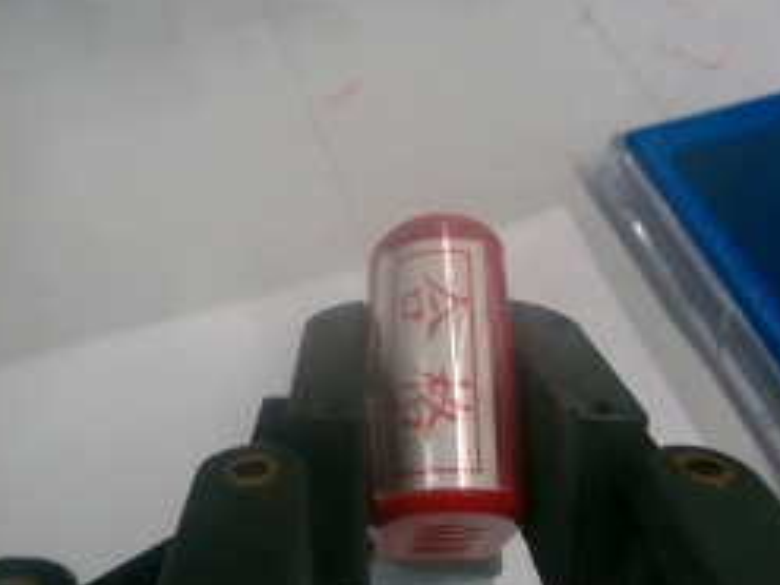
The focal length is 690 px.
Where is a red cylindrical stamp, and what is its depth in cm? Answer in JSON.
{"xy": [446, 510], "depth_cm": 7.4}
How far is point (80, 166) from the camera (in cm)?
17.9
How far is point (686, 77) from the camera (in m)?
0.196
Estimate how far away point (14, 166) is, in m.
0.179
